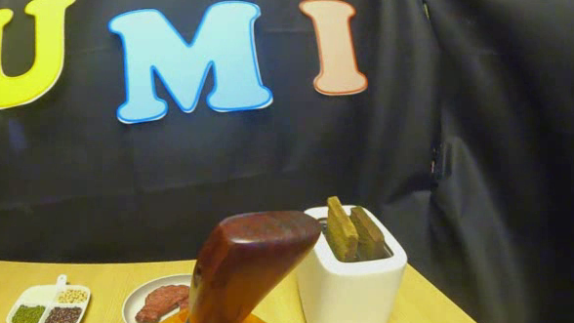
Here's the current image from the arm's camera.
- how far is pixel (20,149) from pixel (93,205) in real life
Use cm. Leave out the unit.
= 24.4
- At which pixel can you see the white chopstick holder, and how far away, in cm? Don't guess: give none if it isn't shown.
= (350,289), 36.8 cm
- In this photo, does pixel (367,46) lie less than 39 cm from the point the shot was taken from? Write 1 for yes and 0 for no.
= 0
